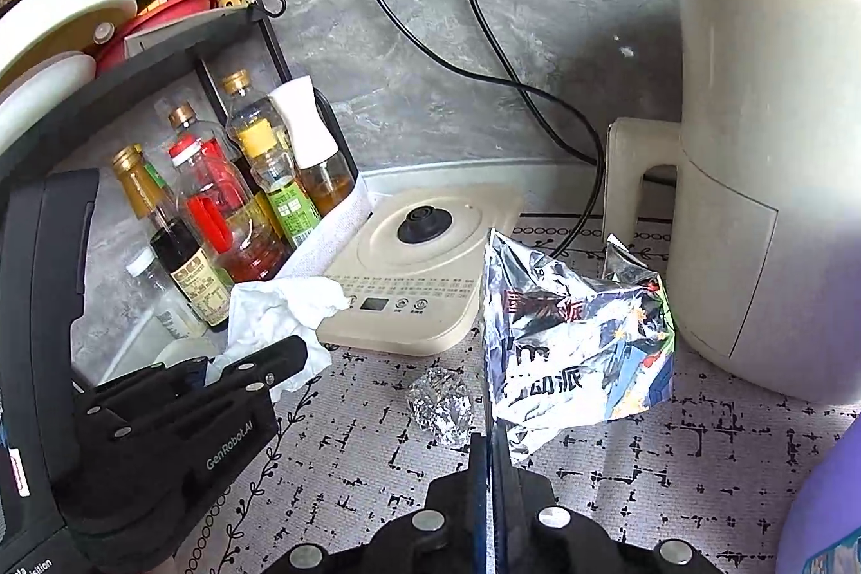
To get rid of the white tissue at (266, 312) with a single half-width crop, which side should I cut away, right or left?
left
If depth is the z coordinate along the optical axis, pointing away from the lens, is the depth of the white air fryer lower than that of the silver wrapper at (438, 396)?
yes
If the photo were flipped upside down, which of the silver wrapper or the white air fryer would end up nearer the top edge?
the silver wrapper
Sliding the white air fryer toward the white tissue? Push it left or right, as the camera sees it?
left
Suppose a robot labels objects in order along a horizontal pass, and the white air fryer gets an earlier label than the silver wrapper. Did it start at the right or left?
right
If the silver wrapper and the white air fryer were slid sideways until both sat on one line of sight from the camera, which would block the view of the other, the silver wrapper or the white air fryer?
the white air fryer
